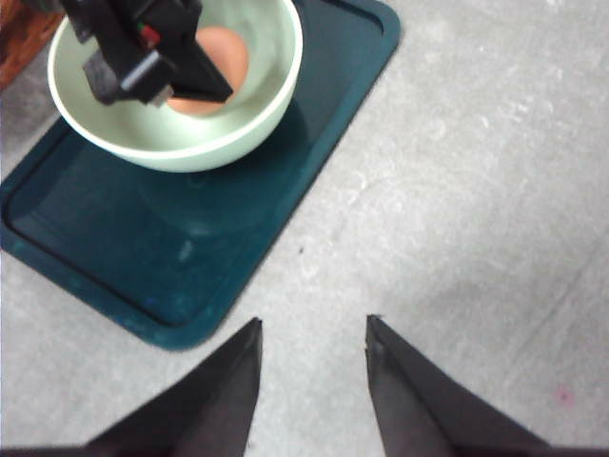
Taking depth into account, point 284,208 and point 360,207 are 4.6 centimetres apart.
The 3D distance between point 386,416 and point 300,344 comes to 14.0 centimetres.
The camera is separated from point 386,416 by 10.0 centimetres.
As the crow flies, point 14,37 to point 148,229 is 14.7 centimetres.
